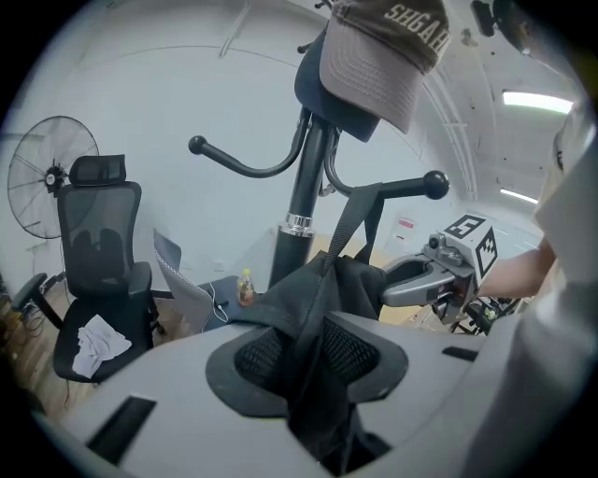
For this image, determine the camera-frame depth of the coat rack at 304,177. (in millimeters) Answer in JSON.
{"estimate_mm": 154}
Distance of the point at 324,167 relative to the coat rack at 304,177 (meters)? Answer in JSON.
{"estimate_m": 0.026}
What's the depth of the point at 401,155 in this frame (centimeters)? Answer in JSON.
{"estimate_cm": 139.7}
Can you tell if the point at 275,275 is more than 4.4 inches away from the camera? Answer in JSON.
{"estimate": true}
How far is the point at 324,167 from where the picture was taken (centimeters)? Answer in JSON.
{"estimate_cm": 14.4}
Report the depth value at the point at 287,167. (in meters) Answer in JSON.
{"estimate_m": 0.153}
